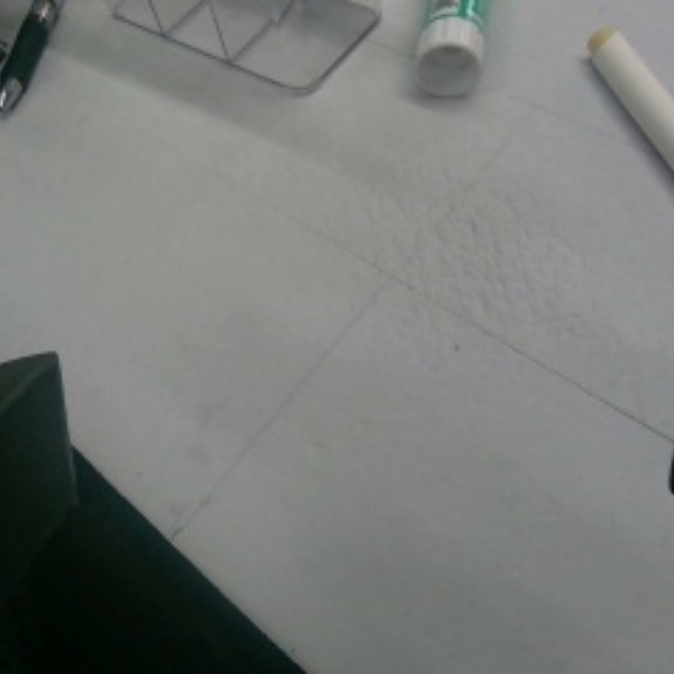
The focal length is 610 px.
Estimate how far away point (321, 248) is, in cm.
21.7
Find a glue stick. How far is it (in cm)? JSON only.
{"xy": [447, 60], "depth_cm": 22.3}
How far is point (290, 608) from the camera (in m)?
0.167
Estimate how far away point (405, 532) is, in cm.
17.1
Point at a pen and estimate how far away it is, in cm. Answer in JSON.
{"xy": [23, 49], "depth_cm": 28.3}
